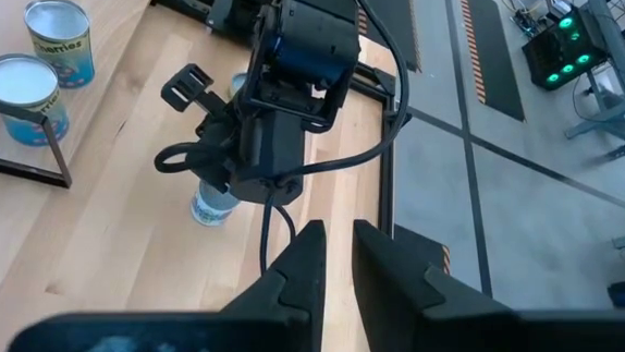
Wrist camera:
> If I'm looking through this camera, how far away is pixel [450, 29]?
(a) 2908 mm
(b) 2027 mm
a
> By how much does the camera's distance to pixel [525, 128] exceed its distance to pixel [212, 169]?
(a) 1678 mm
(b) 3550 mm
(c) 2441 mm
c
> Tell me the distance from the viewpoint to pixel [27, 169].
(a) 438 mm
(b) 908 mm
a
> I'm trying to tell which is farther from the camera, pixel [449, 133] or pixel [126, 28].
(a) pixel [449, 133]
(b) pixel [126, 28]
a
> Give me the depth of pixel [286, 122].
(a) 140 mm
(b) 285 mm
b
